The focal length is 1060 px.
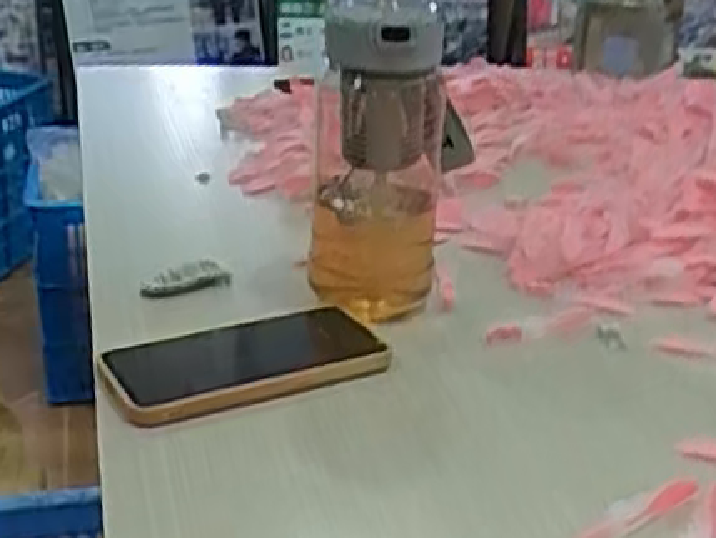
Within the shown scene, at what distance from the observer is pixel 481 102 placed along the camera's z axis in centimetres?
108.9

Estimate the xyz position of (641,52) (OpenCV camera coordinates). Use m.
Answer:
(0.323, -0.245, 1.215)

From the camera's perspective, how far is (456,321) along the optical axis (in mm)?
666

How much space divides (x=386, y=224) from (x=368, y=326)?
6.5cm

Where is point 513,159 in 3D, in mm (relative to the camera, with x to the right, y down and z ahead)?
(143, -100, 978)

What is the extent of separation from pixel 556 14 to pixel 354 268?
2039 mm

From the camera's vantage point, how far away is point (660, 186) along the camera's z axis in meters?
0.868

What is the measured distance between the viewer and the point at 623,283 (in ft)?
2.365

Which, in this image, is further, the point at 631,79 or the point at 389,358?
the point at 631,79

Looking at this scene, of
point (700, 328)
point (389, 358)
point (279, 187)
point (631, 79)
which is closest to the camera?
point (389, 358)

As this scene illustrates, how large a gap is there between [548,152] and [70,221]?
99.2 cm

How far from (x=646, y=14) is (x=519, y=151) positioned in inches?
14.13

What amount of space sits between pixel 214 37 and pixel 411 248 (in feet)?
6.894

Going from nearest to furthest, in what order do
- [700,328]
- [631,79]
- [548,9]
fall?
[700,328] < [631,79] < [548,9]

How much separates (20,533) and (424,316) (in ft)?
1.863

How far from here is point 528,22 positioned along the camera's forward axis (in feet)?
8.256

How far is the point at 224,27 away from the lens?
8.546 ft

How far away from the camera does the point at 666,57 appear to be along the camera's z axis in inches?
47.84

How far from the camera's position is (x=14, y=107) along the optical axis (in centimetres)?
233.1

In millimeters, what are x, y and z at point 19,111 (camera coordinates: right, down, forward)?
(-738, -343, 2348)

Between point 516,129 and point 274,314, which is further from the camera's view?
point 516,129

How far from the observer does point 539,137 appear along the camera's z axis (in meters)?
1.014

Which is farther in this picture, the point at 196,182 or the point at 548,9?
the point at 548,9
